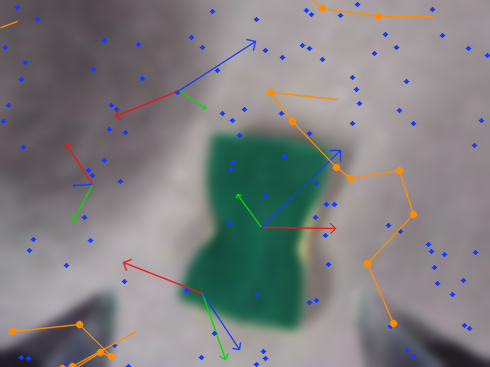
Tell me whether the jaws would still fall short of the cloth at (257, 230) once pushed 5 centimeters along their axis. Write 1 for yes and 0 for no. 1
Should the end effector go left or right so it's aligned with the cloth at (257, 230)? Right
